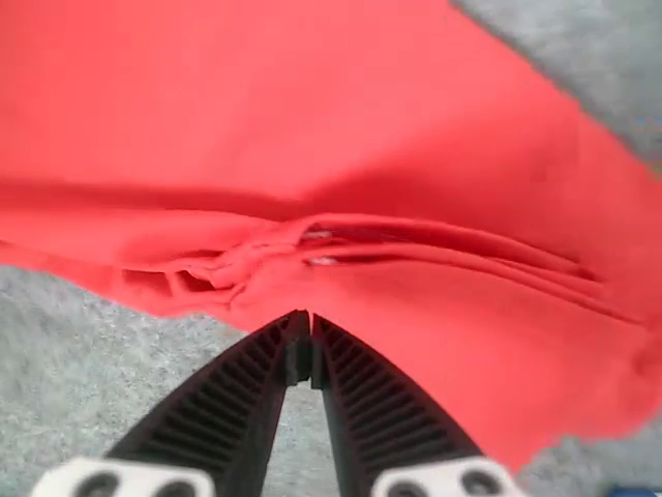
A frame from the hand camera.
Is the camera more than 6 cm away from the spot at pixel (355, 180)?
yes
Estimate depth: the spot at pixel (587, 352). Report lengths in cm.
approximately 17.2 cm
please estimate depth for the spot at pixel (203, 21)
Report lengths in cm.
approximately 13.8 cm
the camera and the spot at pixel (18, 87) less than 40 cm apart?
yes
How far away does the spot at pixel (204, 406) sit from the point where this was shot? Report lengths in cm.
approximately 9.2 cm
